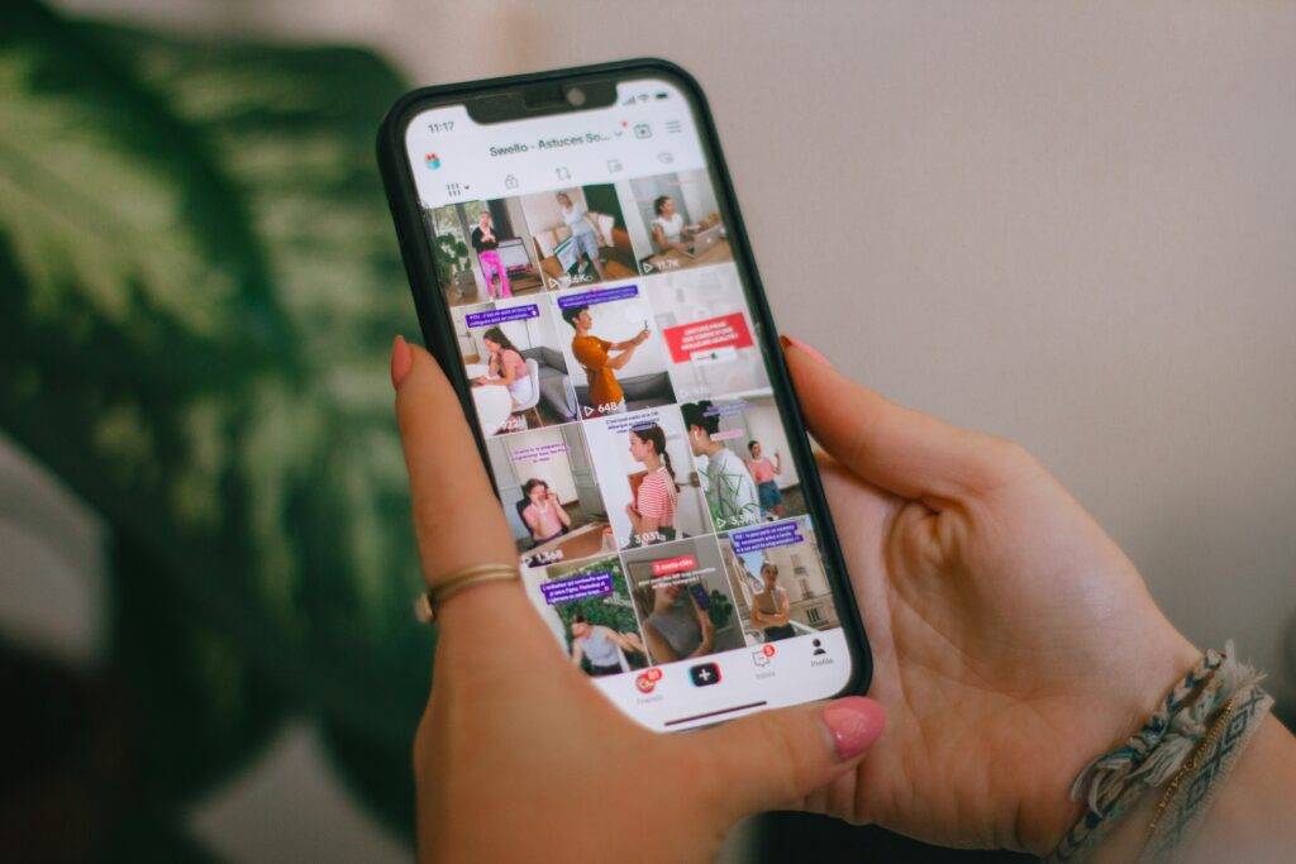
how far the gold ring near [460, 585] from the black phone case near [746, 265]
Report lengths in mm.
101 millimeters.

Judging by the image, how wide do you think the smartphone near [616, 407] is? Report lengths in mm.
66 millimeters.

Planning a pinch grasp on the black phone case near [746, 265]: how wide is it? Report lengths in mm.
75 millimeters.

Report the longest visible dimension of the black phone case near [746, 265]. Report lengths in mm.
154 millimeters.

